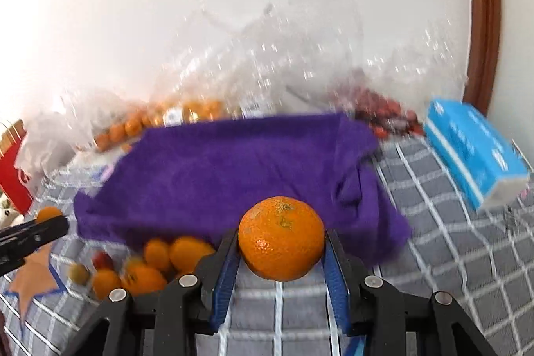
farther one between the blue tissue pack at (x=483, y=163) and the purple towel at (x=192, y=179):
The purple towel
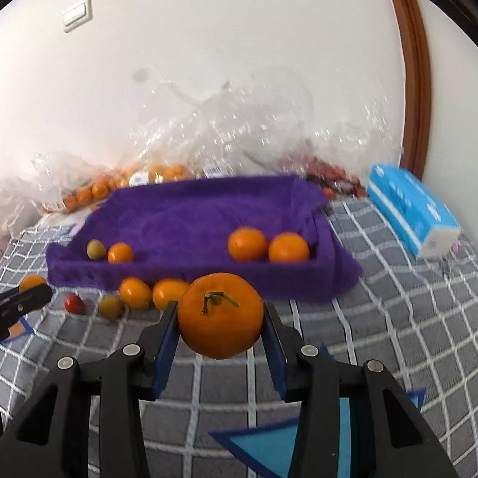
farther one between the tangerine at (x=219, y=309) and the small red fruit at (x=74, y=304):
The small red fruit
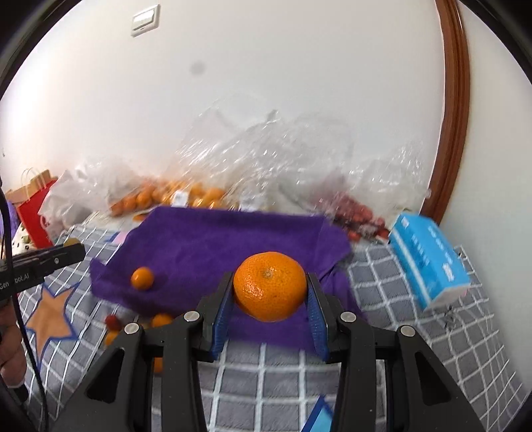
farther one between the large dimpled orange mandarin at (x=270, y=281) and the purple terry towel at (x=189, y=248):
The purple terry towel
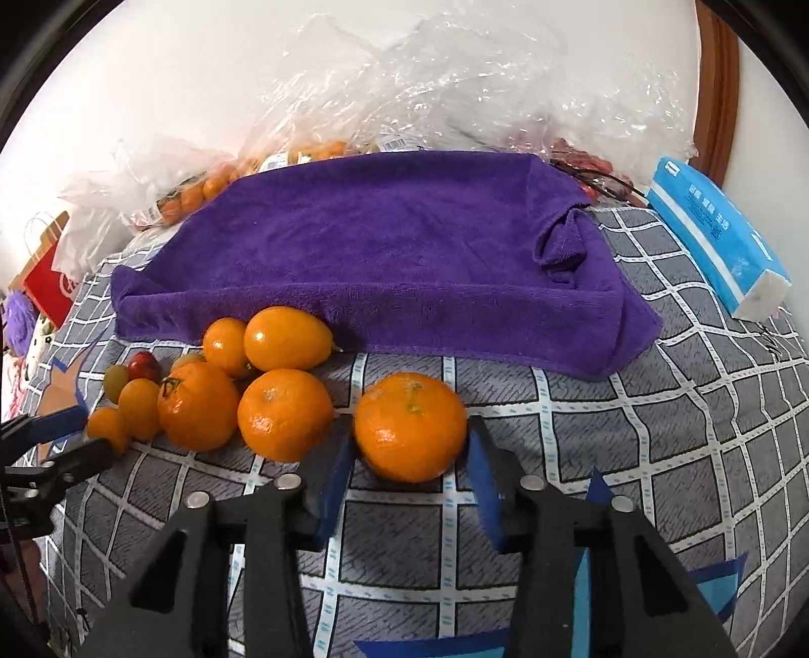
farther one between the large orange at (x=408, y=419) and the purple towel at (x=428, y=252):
The purple towel
